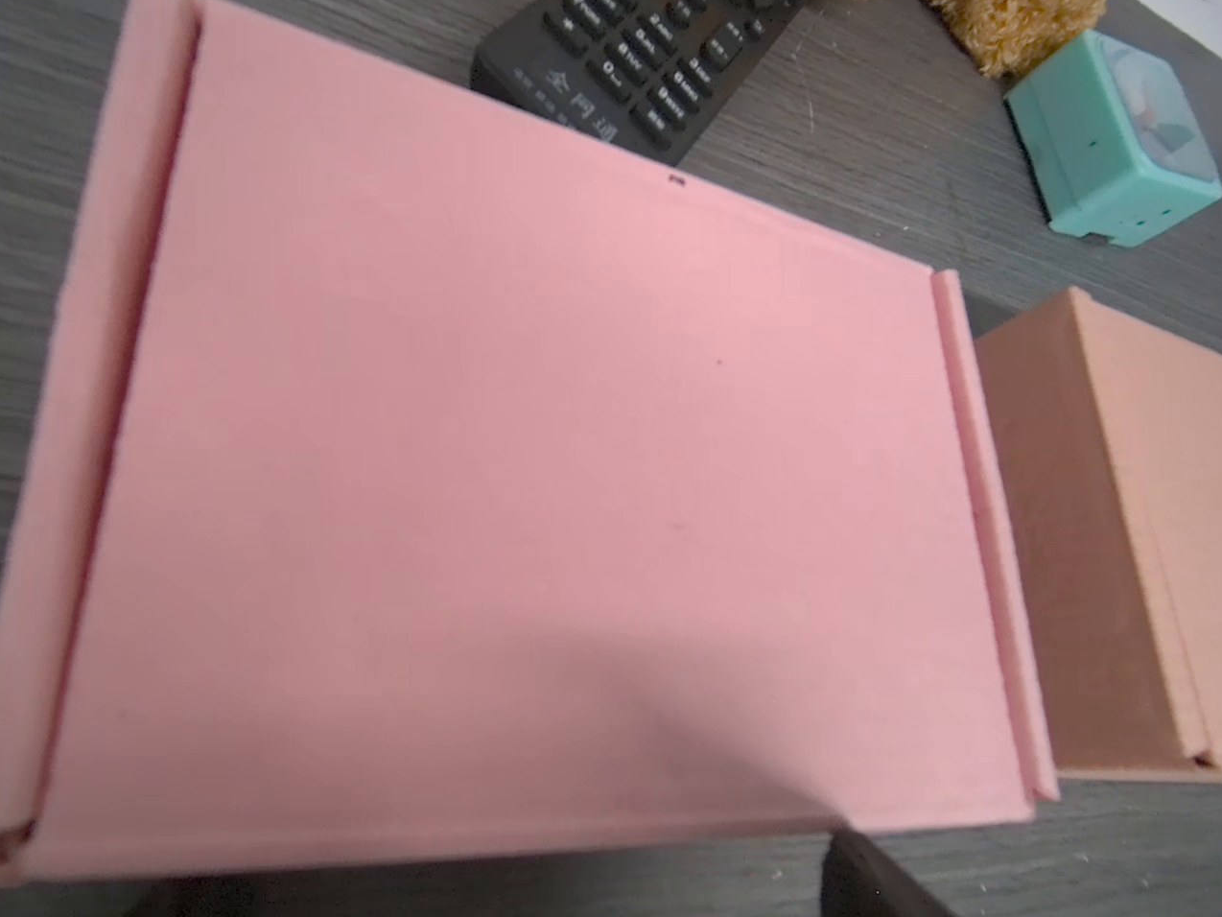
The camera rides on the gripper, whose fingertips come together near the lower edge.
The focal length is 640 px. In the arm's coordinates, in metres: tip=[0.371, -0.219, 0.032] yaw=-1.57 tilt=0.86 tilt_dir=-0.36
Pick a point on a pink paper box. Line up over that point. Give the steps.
Pink paper box: at (514, 527)
Going straight down, the gripper lands at: (476, 857)
Offset right in the image ≈ -0.008 m, after correcting for the viewing angle (in raw pixels, the point is right of the landing spot)
Offset up in the image ≈ 0.044 m
Image right, in the arm's axes = (cos(yaw), sin(yaw)) = (cos(-1.57), sin(-1.57)) = (0.001, -1.000)
Image up, in the arm's axes = (-sin(yaw), cos(yaw)) = (1.000, 0.001)
Move = offset right × image right + offset up × image up = -0.008 × (0.001, -1.000) + 0.044 × (1.000, 0.001) = (0.044, 0.008) m
Target = tip + move = (0.371, -0.219) + (0.044, 0.008) = (0.415, -0.211) m
Distance to move = √(0.044² + 0.008²) = 0.045 m
Already lined up (within 0.02 m)? 0.045 ≥ 0.02, so no
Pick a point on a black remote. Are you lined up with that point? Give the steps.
Black remote: at (629, 56)
Going straight down, the gripper lands at: (476, 857)
Offset right in the image ≈ 0.025 m
Offset up in the image ≈ 0.156 m
Image right, in the arm's axes = (cos(yaw), sin(yaw)) = (cos(-1.57), sin(-1.57)) = (0.001, -1.000)
Image up, in the arm's axes = (-sin(yaw), cos(yaw)) = (1.000, 0.001)
Move = offset right × image right + offset up × image up = 0.025 × (0.001, -1.000) + 0.156 × (1.000, 0.001) = (0.156, -0.025) m
Target = tip + move = (0.371, -0.219) + (0.156, -0.025) = (0.527, -0.244) m
Distance to move = √(0.156² + (-0.025)²) = 0.158 m
Lined up (within 0.02 m)? 0.158 ≥ 0.02, so no
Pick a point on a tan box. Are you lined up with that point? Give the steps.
Tan box: at (1217, 535)
Going straight down, the gripper lands at: (476, 857)
Offset right in the image ≈ 0.165 m
Offset up in the image ≈ 0.058 m
Image right, in the arm's axes = (cos(yaw), sin(yaw)) = (cos(-1.57), sin(-1.57)) = (0.001, -1.000)
Image up, in the arm's axes = (-sin(yaw), cos(yaw)) = (1.000, 0.001)
Move = offset right × image right + offset up × image up = 0.165 × (0.001, -1.000) + 0.058 × (1.000, 0.001) = (0.058, -0.165) m
Target = tip + move = (0.371, -0.219) + (0.058, -0.165) = (0.429, -0.384) m
Distance to move = √(0.058² + (-0.165)²) = 0.175 m
Lined up (within 0.02 m)? 0.175 ≥ 0.02, so no
